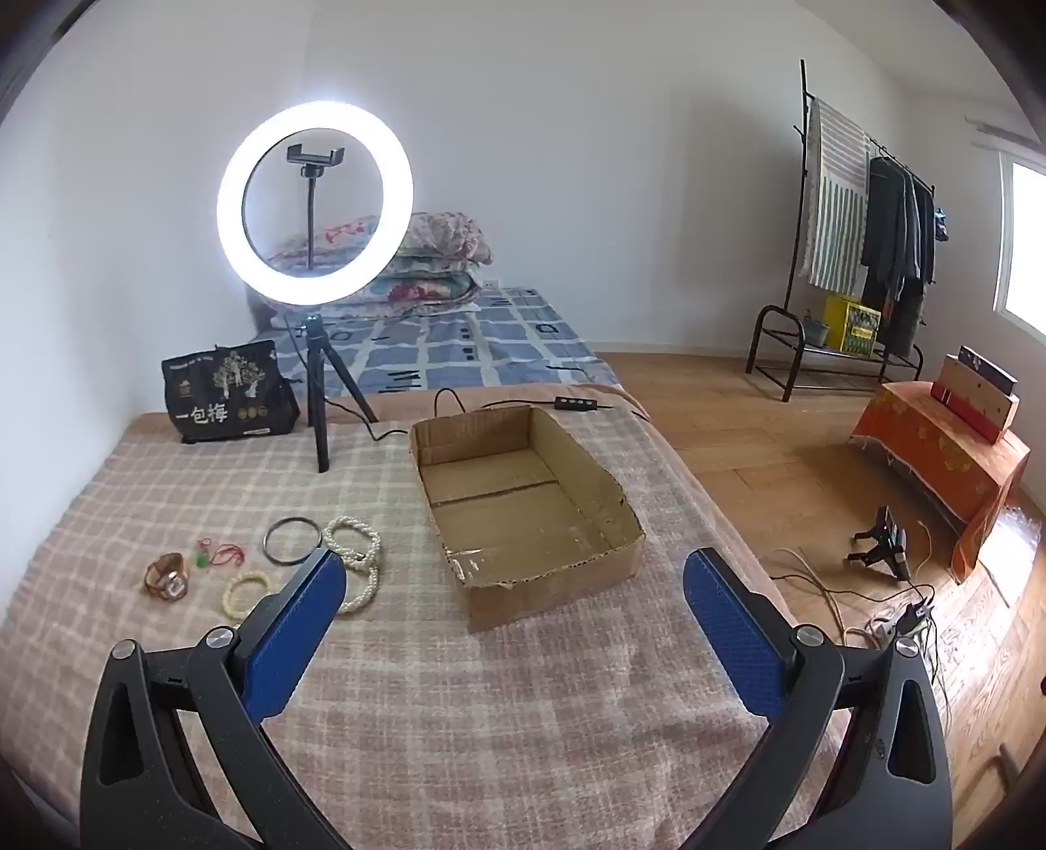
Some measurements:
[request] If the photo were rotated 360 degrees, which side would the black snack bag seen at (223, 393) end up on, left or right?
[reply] Left.
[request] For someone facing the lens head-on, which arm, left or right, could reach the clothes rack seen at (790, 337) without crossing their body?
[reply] Left.
